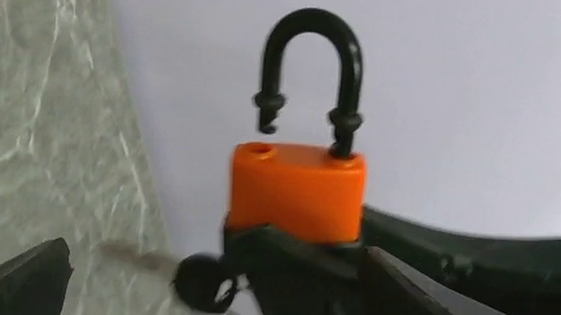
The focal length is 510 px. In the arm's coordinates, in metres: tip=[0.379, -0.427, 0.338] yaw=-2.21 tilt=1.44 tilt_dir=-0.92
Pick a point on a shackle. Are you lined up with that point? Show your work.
Shackle: at (305, 21)
Spot straight below the gripper: left of the picture
Error right in the picture ≈ -0.017 m (as if seen from straight overhead; perspective puts the point's pixel right of the landing spot)
Error up in the picture ≈ 0.060 m
Picture right, in the arm's axes = (cos(yaw), sin(yaw)) = (cos(-2.21), sin(-2.21)) = (-0.597, -0.803)
Picture up, in the arm's axes = (-sin(yaw), cos(yaw)) = (0.803, -0.597)
Move = error right · picture right + error up · picture up = -0.017 · (-0.597, -0.803) + 0.060 · (0.803, -0.597) = (0.058, -0.022) m
Target = tip + move = (0.379, -0.427) + (0.058, -0.022) = (0.437, -0.449) m
Length of the move = √(0.058² + (-0.022)²) = 0.062 m
Lined up (within 0.02 m)? 0.062 ≥ 0.02, so no
